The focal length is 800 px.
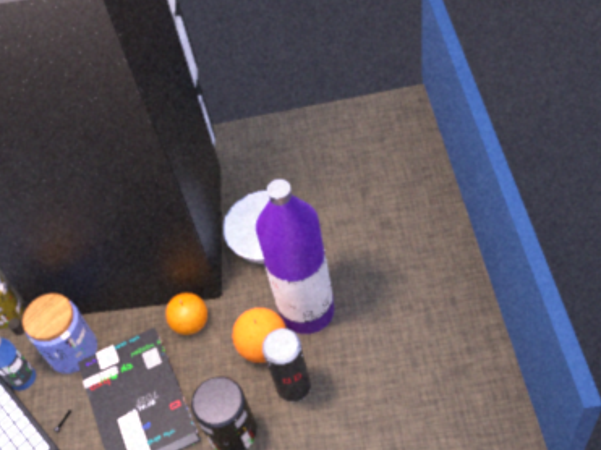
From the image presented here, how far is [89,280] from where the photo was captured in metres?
1.240

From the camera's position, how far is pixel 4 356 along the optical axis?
46.20 inches

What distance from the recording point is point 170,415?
3.799 ft

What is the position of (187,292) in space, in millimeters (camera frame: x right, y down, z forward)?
(-186, 109, 1285)

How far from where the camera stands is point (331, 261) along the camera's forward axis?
132.4 centimetres

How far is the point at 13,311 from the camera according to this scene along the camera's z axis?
4.278ft

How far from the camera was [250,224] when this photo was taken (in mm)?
1375

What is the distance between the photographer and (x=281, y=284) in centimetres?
114.0

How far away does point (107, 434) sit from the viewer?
1.151 meters

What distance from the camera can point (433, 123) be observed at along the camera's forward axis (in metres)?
1.473
